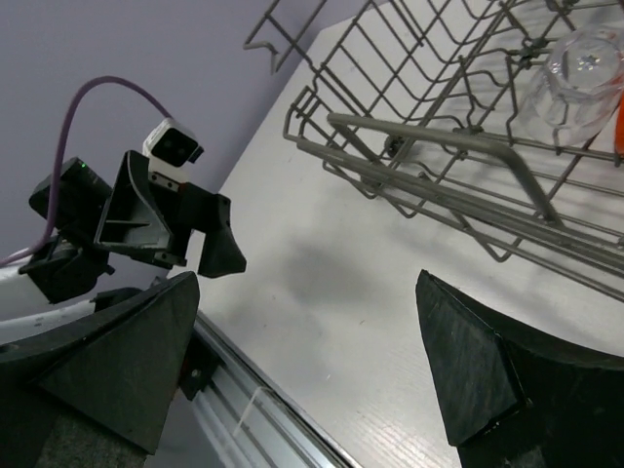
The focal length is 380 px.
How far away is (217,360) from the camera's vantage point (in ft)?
1.730

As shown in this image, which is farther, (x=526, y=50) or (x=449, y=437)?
(x=526, y=50)

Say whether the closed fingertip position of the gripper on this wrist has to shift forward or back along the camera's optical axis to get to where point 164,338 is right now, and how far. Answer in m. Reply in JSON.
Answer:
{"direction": "back", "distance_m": 0.032}

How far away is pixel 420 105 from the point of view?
0.496 m

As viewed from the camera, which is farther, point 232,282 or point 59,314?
point 232,282

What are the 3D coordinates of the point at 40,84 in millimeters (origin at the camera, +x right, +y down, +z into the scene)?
(-505, -267, 685)

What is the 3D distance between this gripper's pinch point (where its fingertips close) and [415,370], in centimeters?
22.6

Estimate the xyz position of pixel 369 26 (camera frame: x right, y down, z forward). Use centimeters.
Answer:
(9.0, -37.9, 70.3)

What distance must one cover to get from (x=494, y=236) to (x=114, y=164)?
2.410 feet

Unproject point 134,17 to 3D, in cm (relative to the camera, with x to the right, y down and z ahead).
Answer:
(-37.0, -42.8, 75.5)

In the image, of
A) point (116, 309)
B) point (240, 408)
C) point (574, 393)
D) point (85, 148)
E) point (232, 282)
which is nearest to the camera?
point (574, 393)

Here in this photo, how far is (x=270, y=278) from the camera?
538 mm

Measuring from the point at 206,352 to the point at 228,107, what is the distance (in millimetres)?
585

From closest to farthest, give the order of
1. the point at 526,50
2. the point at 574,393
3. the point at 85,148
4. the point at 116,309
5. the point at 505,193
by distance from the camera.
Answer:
the point at 574,393
the point at 116,309
the point at 505,193
the point at 526,50
the point at 85,148

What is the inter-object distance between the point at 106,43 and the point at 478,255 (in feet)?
2.566

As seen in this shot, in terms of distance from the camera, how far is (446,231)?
0.378m

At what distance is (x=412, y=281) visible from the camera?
1.237 feet

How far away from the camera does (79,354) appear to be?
7.7 cm

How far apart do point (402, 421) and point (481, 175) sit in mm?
240

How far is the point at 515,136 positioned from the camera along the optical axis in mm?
370

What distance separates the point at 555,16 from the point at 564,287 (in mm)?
297

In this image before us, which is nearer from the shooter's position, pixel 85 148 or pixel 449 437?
pixel 449 437

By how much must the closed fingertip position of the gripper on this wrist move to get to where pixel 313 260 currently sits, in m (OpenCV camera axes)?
(-0.003, 0.019, 0.345)

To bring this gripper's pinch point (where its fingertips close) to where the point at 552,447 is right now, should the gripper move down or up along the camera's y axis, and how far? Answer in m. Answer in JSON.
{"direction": "down", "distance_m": 0.018}

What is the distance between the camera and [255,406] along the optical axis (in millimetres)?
437

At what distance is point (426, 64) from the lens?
0.528 m

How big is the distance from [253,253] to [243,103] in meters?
0.472
